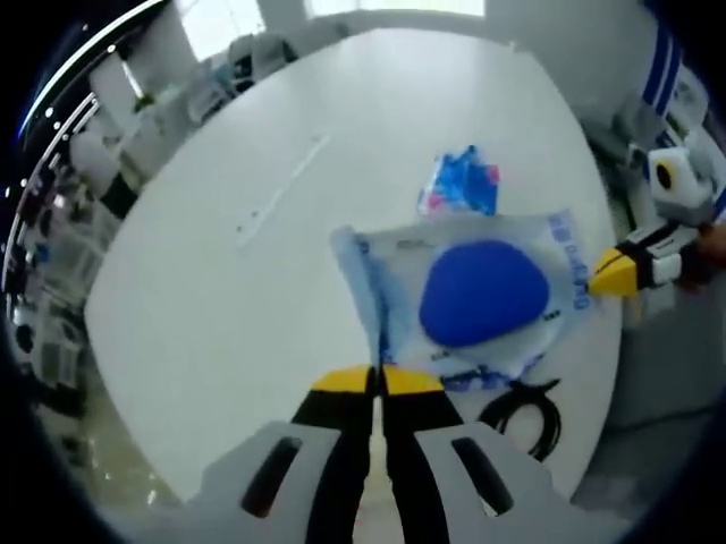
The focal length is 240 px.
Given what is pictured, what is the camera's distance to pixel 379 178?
348 mm

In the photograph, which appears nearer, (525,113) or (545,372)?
(545,372)

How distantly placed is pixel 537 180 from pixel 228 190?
55.6 centimetres

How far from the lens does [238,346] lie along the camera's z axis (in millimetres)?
253

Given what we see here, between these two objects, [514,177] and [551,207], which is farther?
[514,177]

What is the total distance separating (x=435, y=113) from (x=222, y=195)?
18.08 inches

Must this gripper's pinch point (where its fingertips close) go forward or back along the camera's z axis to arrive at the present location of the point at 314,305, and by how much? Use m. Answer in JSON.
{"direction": "forward", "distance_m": 0.145}

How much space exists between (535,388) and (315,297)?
0.268 metres

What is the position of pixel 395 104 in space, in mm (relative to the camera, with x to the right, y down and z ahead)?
(50, -365, 456)

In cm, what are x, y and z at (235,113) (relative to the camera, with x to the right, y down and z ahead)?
(-44.4, -49.2, 56.7)

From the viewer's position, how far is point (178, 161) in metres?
0.496

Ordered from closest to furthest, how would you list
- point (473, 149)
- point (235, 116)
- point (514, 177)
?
point (473, 149), point (514, 177), point (235, 116)

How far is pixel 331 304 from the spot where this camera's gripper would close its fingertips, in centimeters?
15.1

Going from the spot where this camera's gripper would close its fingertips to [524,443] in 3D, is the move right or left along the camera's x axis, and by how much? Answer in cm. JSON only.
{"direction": "right", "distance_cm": 16.9}

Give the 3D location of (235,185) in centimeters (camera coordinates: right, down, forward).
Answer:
(-26.1, -15.4, 38.5)

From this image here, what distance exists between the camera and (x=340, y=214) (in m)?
0.323

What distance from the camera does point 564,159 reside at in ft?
1.137

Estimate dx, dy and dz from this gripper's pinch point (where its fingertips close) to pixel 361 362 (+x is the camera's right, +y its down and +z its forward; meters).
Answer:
(-0.010, 0.049, 0.112)

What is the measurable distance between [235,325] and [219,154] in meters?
0.442

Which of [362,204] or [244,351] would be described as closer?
[244,351]

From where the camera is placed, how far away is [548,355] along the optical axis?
0.694ft

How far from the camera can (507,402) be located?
0.186 m

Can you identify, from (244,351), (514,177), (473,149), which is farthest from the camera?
(514,177)

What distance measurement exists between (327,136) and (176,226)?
14.08 inches

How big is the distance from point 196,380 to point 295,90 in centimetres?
78.1

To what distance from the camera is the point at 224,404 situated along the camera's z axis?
21.9 cm

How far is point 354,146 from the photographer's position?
39.0 centimetres
